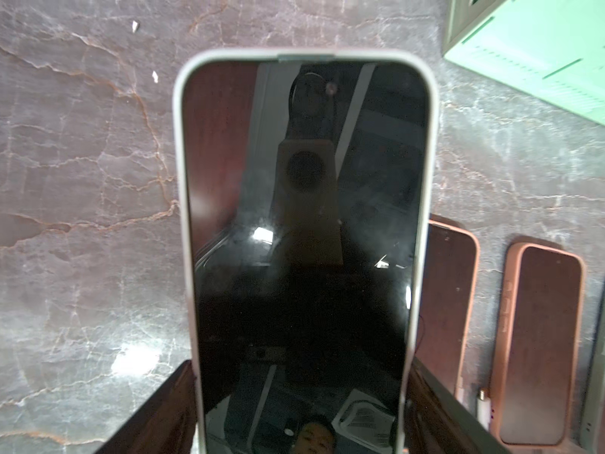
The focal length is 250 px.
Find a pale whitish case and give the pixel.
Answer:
(304, 196)

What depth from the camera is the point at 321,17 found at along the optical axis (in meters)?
0.178

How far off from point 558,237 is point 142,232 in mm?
333

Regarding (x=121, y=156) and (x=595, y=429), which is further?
(x=595, y=429)

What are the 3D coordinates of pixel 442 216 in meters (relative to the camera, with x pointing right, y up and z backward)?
(0.109, 0.007, -0.200)

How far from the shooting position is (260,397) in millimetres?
85

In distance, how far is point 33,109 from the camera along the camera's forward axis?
135 mm

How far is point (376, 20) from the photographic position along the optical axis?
18.8 cm

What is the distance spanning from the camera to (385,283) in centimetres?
7.9

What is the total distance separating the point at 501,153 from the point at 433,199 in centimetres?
7.8

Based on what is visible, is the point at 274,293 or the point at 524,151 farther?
the point at 524,151

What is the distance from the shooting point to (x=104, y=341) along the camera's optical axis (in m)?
0.141

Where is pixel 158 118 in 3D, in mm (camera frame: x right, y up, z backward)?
(-86, 60, -150)

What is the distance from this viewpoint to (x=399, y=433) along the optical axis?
0.086 metres

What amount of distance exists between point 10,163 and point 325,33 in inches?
7.92

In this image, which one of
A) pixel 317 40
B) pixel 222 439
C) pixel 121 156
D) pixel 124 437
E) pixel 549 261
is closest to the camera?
pixel 124 437

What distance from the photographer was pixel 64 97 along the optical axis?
13.9cm

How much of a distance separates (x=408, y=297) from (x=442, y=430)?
32mm
